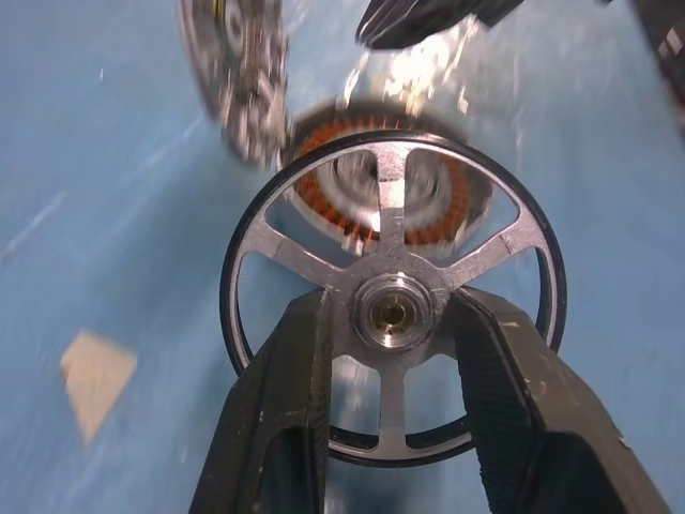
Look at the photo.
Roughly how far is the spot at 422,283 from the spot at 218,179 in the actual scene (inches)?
5.9 in
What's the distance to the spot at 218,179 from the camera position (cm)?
20.9 cm
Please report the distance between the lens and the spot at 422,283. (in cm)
9.2 cm
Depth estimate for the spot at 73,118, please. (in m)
0.220 m
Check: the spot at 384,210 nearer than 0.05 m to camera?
no
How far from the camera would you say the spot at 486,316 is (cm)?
7.7 cm
